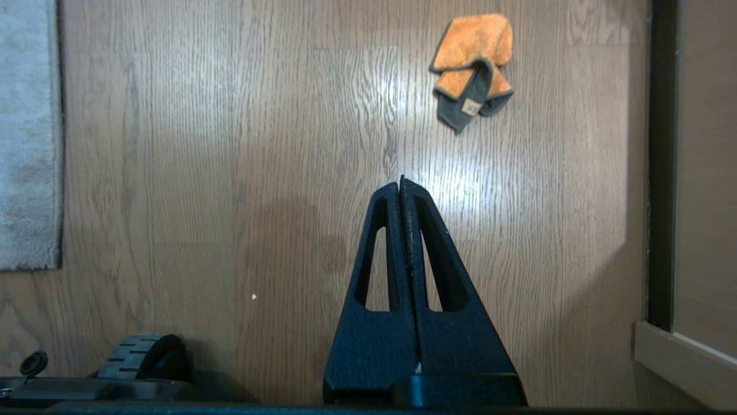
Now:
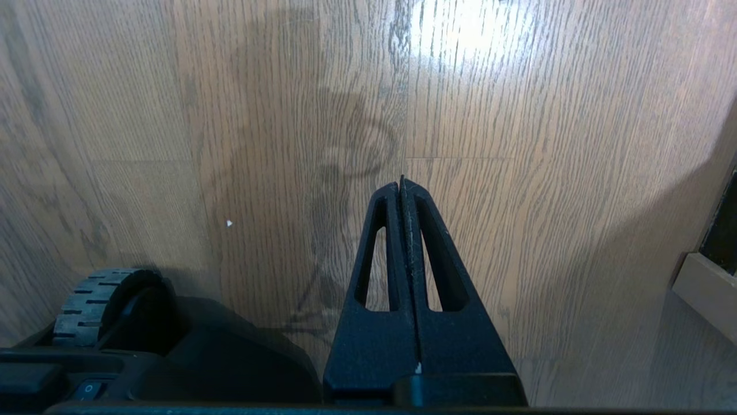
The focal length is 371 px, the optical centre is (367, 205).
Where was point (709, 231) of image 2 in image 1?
[647, 301]
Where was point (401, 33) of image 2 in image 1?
[391, 154]
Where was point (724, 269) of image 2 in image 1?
[663, 329]
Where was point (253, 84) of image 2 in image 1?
[287, 188]
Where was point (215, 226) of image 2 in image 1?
[241, 300]
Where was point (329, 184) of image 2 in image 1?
[338, 263]
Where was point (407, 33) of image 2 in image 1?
[395, 154]
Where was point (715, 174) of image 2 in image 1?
[634, 252]
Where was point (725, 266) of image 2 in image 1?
[664, 326]
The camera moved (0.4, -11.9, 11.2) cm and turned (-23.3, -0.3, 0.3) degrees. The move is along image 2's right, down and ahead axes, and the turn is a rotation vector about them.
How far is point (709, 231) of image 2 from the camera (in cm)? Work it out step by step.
Same point in image 1: (647, 301)
Lens distortion: too large to triangulate
Estimated depth ≈ 45.2 cm
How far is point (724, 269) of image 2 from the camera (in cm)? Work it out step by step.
Same point in image 1: (663, 329)
Lens distortion: too large to triangulate
Estimated depth ≈ 43.0 cm
